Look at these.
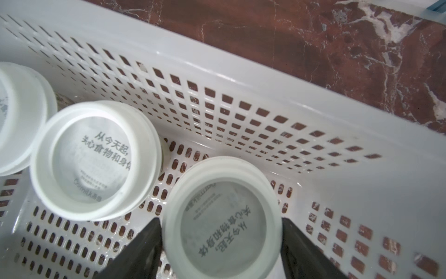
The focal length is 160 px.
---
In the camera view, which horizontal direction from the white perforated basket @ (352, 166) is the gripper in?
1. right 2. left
2. left
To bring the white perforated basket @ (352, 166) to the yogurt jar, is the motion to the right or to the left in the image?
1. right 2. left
2. left
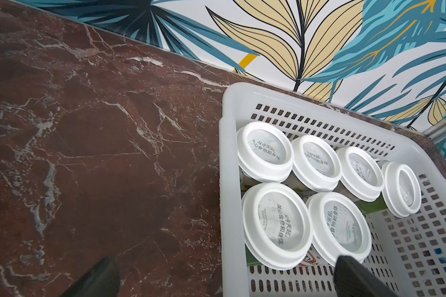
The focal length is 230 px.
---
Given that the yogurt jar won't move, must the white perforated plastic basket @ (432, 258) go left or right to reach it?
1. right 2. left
2. left
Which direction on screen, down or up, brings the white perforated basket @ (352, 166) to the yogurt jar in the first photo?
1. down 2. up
1. down
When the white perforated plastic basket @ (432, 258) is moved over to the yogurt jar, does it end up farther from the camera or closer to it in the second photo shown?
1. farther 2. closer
2. closer
